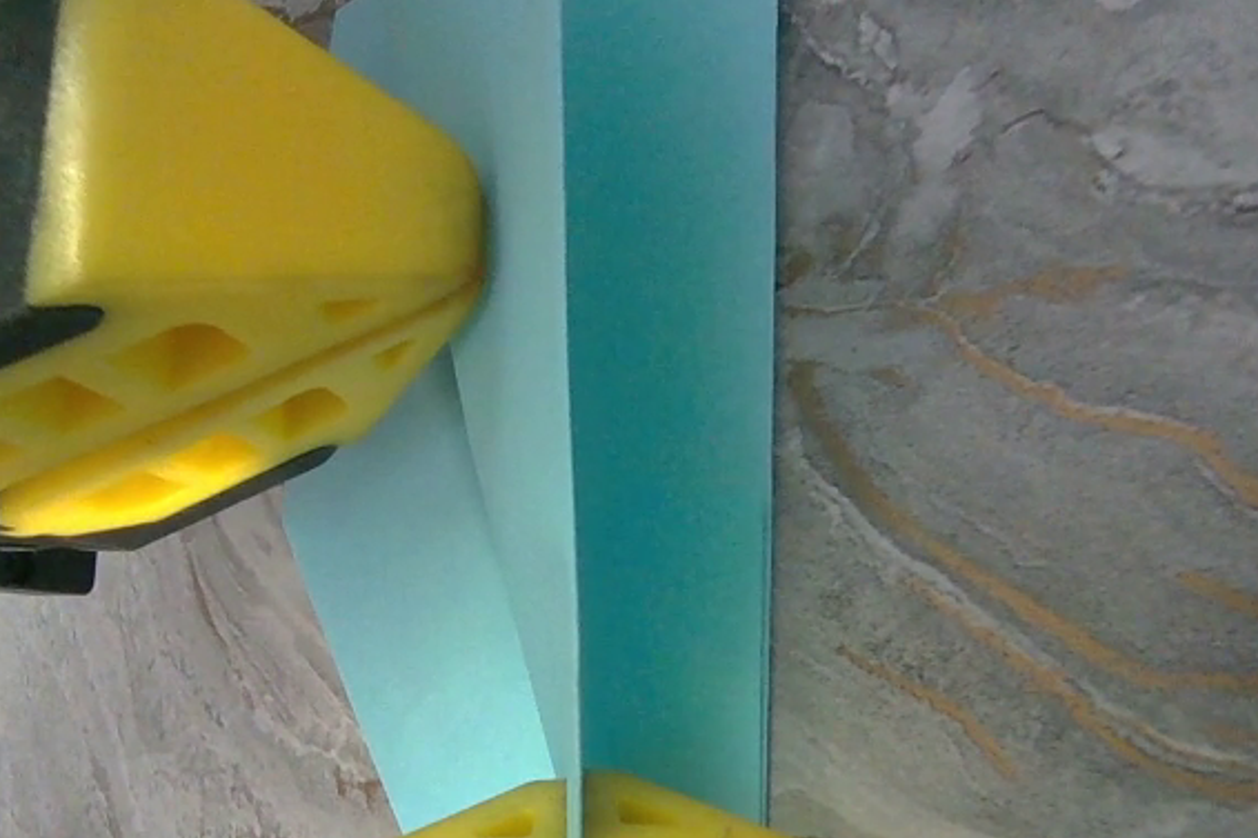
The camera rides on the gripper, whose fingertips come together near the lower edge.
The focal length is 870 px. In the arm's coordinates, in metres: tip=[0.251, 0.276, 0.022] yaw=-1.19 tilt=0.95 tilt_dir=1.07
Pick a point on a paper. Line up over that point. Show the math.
Paper: at (667, 381)
Going straight down, the gripper lands at: (624, 811)
Gap right in the picture ≈ 0.012 m
Gap up in the picture ≈ 0.047 m
Picture right, in the arm's axes = (cos(yaw), sin(yaw)) = (cos(-1.19), sin(-1.19)) = (0.372, -0.928)
Picture up, in the arm's axes = (-sin(yaw), cos(yaw)) = (0.928, 0.372)
Move = gap right * picture right + gap up * picture up = 0.012 * (0.372, -0.928) + 0.047 * (0.928, 0.372) = (0.048, 0.006) m
Goal = tip + move = (0.251, 0.276) + (0.048, 0.006) = (0.299, 0.282) m
Length of the move = sqrt(0.048^2 + 0.006^2) = 0.048 m
Lined up to begin with (within 0.02 m)? 0.048 >= 0.02, so no
